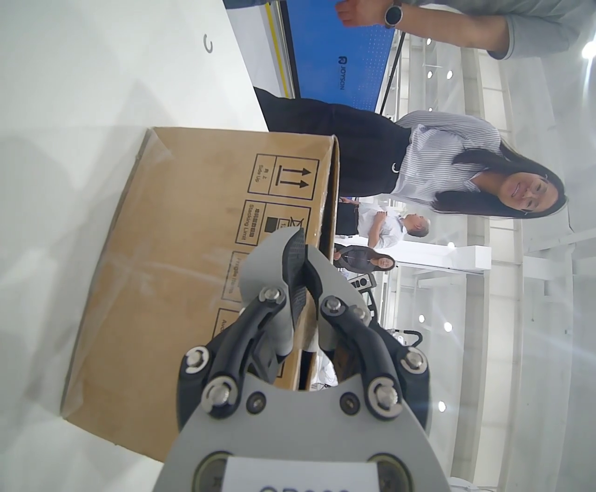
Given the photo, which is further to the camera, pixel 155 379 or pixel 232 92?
pixel 232 92

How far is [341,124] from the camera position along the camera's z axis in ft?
2.65

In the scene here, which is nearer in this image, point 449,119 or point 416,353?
point 416,353

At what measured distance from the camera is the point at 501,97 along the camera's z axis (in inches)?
171.27

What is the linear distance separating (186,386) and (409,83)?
262.38 inches

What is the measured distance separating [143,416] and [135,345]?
4.4 centimetres

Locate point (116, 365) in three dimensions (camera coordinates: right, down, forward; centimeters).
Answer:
(-12.1, 7.7, 13.5)

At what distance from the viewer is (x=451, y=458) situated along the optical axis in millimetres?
3955

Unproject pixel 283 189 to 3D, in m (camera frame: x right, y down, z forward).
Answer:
(-0.015, -0.040, 0.157)

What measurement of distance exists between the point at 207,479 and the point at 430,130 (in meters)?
1.03

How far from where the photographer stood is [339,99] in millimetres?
2540

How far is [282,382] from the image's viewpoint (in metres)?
0.13

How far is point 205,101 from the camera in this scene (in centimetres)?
25.2

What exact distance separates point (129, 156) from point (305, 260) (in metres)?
0.17

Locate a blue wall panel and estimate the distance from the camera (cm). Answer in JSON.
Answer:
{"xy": [335, 55], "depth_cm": 206.6}

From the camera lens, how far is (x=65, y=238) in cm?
13.2

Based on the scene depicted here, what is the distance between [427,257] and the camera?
504.5 cm

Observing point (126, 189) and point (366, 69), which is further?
point (366, 69)
